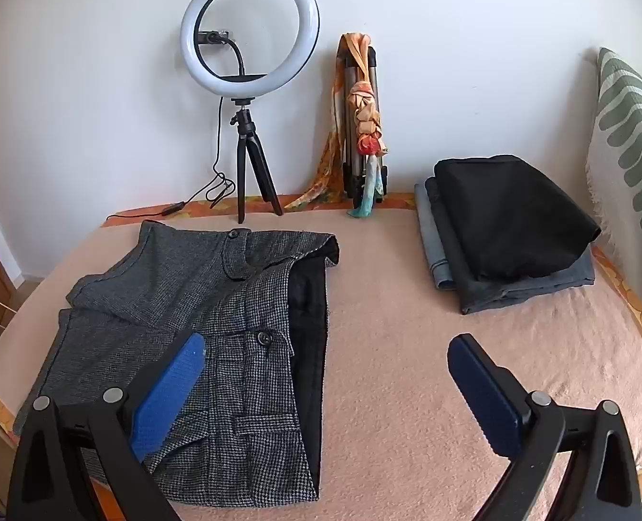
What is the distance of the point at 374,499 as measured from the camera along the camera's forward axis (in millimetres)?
167

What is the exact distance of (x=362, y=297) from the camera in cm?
35.4

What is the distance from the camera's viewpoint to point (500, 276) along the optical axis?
0.293 meters

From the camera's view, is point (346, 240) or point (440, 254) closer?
point (440, 254)

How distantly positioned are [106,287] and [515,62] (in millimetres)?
823

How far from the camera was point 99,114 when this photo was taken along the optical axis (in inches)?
20.46

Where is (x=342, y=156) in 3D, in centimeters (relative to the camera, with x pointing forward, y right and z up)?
(51.9, 3.9, 19.1)

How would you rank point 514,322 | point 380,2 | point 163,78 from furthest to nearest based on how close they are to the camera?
point 163,78
point 380,2
point 514,322

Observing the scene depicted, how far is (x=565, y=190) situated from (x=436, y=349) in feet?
1.934

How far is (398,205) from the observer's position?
0.536m

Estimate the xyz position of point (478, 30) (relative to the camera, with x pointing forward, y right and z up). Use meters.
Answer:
(0.361, 0.293, 0.426)

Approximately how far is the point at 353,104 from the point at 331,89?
4.23 inches

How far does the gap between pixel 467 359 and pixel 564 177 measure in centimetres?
70.5

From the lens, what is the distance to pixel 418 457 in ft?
0.630

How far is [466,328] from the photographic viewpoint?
29.6 centimetres

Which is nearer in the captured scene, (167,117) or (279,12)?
(279,12)

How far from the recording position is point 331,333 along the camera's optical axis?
1.026 ft

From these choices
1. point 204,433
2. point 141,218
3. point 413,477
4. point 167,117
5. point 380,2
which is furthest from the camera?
point 141,218

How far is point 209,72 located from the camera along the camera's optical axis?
0.407 m

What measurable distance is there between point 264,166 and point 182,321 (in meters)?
0.309

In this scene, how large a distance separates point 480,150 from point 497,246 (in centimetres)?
30.6

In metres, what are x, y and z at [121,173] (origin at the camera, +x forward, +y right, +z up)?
(0.620, -0.526, 0.225)
